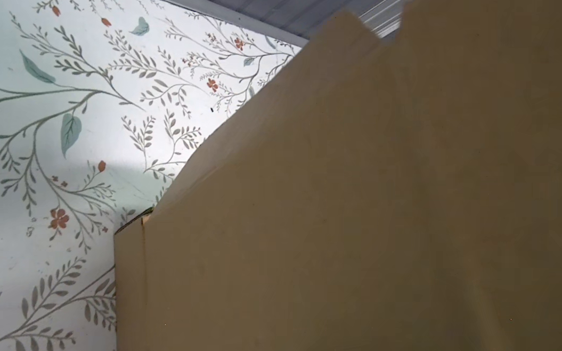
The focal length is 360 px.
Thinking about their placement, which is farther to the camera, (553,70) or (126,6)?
(126,6)

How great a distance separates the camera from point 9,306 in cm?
16.6

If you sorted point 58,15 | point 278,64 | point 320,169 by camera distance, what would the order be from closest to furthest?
point 320,169, point 58,15, point 278,64

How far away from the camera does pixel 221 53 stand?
0.41 m

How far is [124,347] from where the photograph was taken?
0.20 metres

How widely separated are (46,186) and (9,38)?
0.328 feet

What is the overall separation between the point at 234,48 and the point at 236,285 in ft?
1.19

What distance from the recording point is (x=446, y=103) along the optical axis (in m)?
0.08

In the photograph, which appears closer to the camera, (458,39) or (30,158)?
(458,39)

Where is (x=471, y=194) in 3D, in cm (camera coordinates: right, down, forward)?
(3.2, 0.3, 7.3)

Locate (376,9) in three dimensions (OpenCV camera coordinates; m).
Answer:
(0.145, -0.254, 0.667)

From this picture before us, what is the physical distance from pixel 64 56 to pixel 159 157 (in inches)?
4.04

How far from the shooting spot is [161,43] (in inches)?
13.10

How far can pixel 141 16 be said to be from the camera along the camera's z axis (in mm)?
320

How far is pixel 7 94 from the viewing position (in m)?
0.20

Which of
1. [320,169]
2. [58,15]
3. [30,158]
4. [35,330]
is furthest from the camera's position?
[58,15]

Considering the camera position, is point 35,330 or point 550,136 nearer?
point 550,136

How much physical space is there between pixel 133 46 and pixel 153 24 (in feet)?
0.14

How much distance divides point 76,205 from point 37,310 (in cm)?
6.6

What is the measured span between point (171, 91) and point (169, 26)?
7.0cm

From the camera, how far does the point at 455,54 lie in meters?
0.07

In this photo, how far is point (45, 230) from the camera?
0.19m

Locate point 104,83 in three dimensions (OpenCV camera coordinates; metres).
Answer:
(-0.140, -0.068, 0.263)
